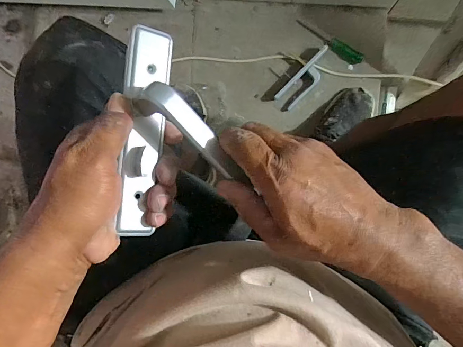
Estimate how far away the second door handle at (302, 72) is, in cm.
82.7
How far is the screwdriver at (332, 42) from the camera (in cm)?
80.0
